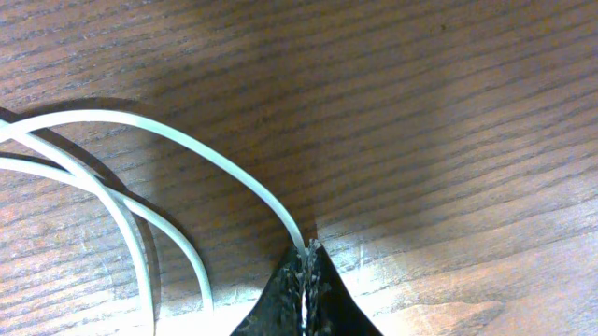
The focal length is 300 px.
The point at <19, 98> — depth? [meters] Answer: 0.081 meters
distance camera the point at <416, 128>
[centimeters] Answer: 9.3 centimeters
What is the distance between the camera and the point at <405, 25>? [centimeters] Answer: 8.8 centimeters
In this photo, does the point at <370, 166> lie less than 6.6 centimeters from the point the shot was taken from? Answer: no
